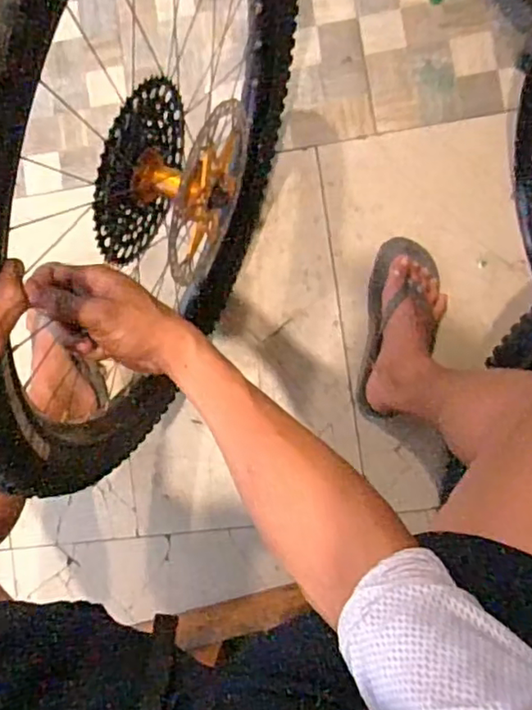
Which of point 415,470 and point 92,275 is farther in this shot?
point 415,470

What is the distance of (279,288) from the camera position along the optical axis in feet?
3.286

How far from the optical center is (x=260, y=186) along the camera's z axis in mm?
946

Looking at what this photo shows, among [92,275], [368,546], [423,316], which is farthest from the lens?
[423,316]

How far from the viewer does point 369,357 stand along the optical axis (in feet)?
3.154

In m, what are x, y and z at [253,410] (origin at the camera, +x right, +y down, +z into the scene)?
(-0.011, 0.042, 0.461)

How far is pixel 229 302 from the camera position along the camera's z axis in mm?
998

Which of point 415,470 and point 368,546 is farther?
point 415,470

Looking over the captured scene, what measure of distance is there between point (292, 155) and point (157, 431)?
1.692 feet

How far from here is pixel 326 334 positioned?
0.993 m

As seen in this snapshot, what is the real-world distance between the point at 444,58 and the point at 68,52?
655mm

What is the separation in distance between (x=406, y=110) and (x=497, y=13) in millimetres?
197

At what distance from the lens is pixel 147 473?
1.017 m

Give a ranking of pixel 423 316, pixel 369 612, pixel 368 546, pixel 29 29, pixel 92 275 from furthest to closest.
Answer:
pixel 423 316 → pixel 92 275 → pixel 368 546 → pixel 369 612 → pixel 29 29

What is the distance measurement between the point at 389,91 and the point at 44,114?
23.85 inches

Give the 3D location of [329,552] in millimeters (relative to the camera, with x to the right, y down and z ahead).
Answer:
(42, 134, 420)

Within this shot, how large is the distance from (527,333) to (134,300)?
541mm

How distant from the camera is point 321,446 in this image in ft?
1.487

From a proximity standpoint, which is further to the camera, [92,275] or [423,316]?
[423,316]

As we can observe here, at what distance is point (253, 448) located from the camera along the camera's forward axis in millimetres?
455

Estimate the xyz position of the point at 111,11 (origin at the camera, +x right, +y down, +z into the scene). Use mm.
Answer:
(-278, -616, 1040)

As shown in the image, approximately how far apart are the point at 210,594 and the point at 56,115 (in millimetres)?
868

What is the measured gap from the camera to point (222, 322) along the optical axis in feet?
3.246
